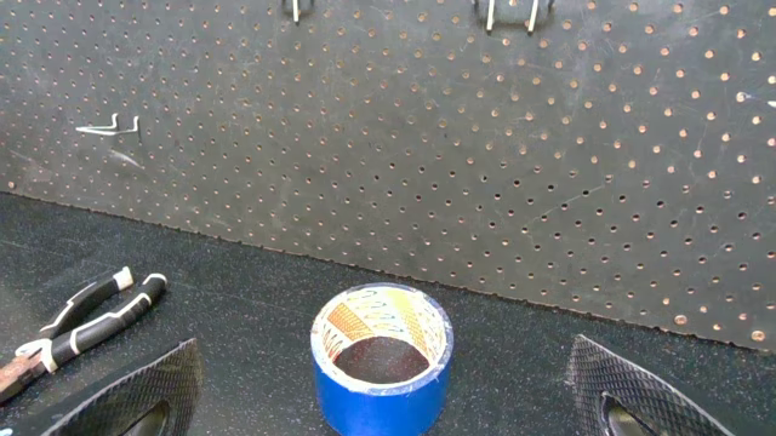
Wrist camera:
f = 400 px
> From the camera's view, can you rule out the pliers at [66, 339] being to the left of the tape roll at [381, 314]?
no
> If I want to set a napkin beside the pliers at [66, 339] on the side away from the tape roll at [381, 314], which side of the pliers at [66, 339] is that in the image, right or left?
left
